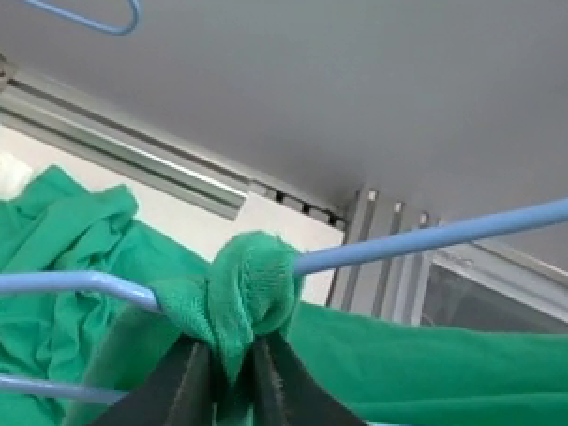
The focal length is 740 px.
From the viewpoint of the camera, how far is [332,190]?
787 millimetres

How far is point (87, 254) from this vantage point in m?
0.575

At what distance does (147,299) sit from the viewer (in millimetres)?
139

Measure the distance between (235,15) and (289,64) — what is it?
0.214ft

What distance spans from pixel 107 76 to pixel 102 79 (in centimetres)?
1.1

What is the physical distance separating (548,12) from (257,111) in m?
0.277

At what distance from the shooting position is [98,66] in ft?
2.380

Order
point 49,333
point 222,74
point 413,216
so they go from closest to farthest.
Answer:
point 49,333, point 222,74, point 413,216

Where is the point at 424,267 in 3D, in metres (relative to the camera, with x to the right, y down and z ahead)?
(0.139, 0.055, 0.740)

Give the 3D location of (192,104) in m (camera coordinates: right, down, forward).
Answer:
(-0.092, -0.107, 0.733)

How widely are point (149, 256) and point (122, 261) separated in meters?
0.025

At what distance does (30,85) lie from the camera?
0.670m

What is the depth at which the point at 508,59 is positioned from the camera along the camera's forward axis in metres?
0.604

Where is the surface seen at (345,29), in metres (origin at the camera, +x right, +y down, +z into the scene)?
(0.050, -0.150, 0.619)

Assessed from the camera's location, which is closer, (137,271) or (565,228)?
(137,271)

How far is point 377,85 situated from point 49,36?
1.044ft

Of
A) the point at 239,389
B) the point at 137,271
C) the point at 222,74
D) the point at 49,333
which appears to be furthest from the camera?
the point at 222,74

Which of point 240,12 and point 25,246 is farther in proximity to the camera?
point 240,12

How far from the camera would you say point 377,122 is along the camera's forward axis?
69.6cm

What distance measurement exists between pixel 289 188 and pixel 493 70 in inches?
9.52

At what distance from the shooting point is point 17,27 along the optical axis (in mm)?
706

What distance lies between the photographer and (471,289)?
754 mm

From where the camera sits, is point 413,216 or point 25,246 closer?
point 25,246
